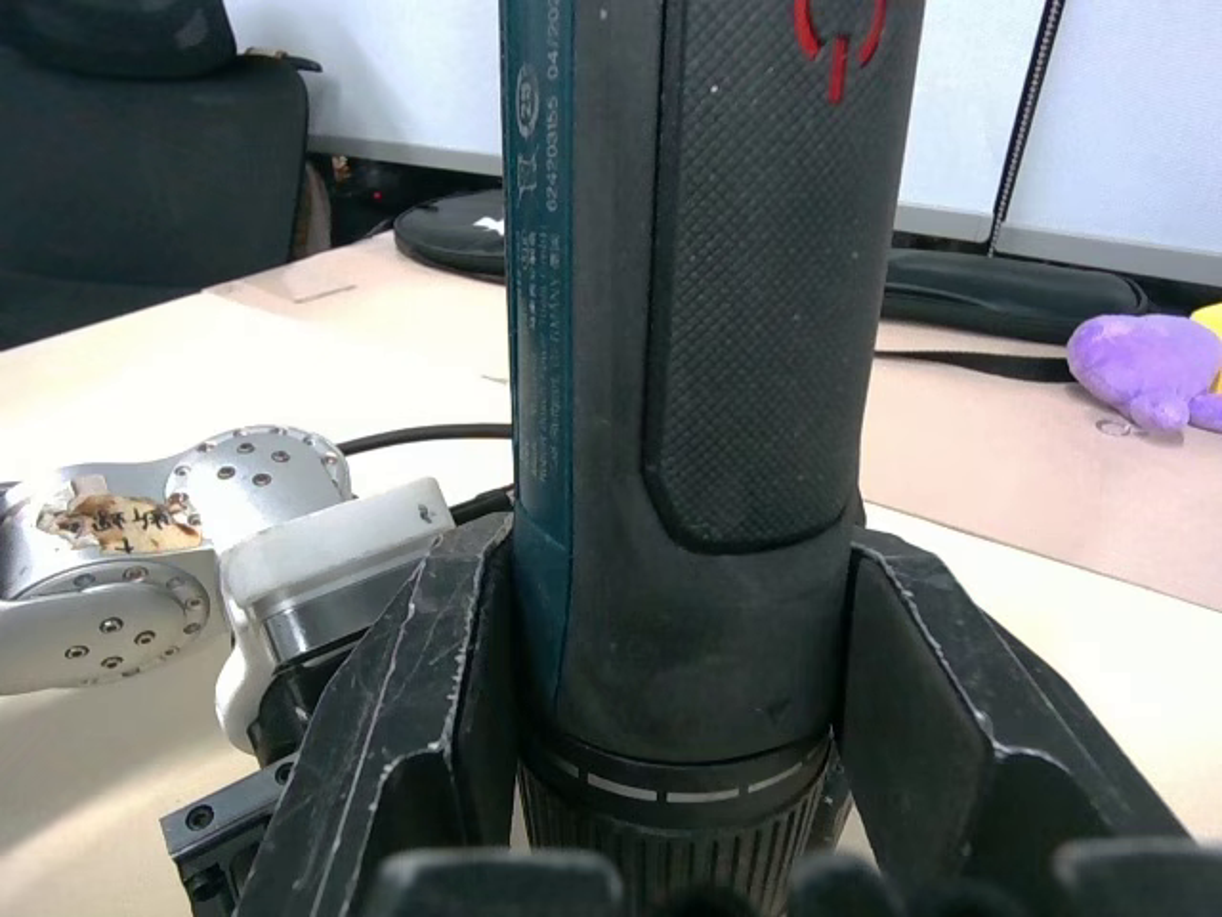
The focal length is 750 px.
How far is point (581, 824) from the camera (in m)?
0.08
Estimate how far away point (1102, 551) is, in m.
0.33
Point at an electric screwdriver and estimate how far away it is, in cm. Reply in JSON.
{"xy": [707, 148], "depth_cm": 5.8}
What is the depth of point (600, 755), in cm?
7.7
